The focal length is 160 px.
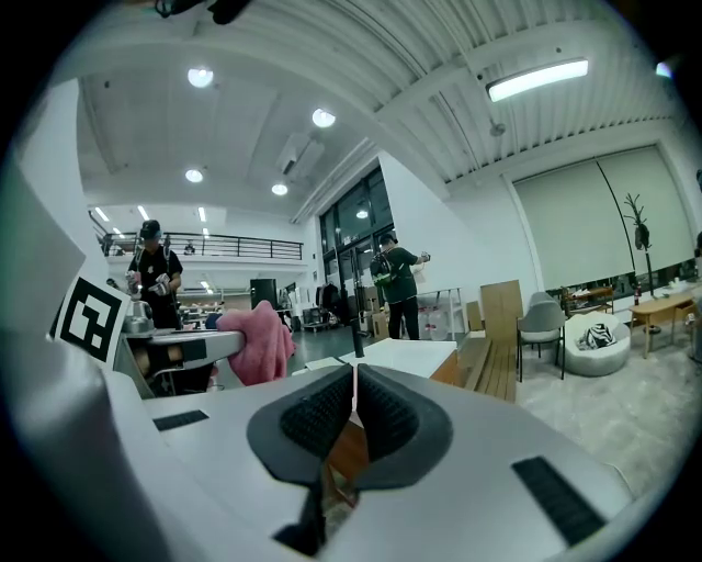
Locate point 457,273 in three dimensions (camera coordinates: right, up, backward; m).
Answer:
(1.791, 0.201, -2.640)

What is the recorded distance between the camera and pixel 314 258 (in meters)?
6.044

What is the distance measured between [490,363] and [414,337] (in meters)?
0.995

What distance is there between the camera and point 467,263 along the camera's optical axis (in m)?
2.518

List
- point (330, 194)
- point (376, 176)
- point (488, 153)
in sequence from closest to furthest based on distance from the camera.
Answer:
point (488, 153), point (376, 176), point (330, 194)

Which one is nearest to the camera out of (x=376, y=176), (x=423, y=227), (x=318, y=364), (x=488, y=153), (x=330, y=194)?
(x=318, y=364)

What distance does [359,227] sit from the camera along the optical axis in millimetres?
4837

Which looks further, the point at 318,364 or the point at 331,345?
the point at 331,345

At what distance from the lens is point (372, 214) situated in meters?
4.407

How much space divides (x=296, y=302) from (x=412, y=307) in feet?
16.340

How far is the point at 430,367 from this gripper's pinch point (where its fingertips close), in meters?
0.542

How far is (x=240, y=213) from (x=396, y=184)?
18.639ft

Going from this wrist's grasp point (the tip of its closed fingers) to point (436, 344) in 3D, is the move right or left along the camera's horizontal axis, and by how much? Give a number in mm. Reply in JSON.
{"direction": "right", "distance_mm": 401}

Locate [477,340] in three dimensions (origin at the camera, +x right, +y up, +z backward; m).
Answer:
(1.890, -0.857, -2.167)

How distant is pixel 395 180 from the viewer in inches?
138.00

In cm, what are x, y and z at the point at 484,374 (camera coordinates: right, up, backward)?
(132.7, -92.2, -133.7)

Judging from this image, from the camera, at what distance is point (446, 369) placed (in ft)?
1.911

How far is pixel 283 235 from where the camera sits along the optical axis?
6311mm

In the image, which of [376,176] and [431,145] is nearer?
[431,145]

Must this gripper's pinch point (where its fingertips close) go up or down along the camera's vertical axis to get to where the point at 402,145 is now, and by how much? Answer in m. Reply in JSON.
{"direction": "up", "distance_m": 1.701}

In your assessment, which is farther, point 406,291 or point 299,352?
point 299,352

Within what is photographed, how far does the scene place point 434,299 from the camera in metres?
2.747

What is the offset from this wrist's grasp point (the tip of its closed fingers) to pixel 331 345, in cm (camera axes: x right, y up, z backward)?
(-45.0, -111.3, -301.5)

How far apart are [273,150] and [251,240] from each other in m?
3.274

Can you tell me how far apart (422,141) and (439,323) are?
2616 mm

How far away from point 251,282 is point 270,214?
203.07 inches

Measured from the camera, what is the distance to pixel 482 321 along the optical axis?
2311 mm
